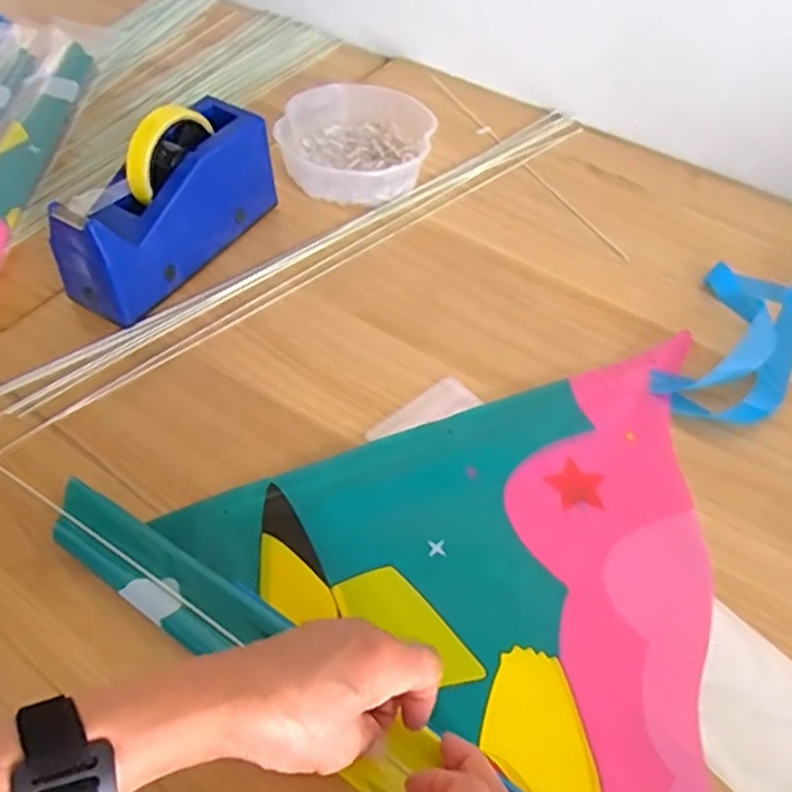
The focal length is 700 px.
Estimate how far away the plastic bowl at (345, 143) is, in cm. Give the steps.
Edge pixels: (273, 131), (435, 131)
True size ≈ 16.6 cm
Size in the image = 435 - 273 = 162 px
Depth = focal length * true size / size in the image = 700 * 16.6 / 162 = 71.7 cm
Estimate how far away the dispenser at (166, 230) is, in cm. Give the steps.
Edge pixels: (63, 286), (262, 118)
True size ≈ 21.7 cm
Size in the image = sqrt((262 - 63)^2 + (286 - 118)^2) = 260 px
Depth = focal length * true size / size in the image = 700 * 21.7 / 260 = 58.4 cm
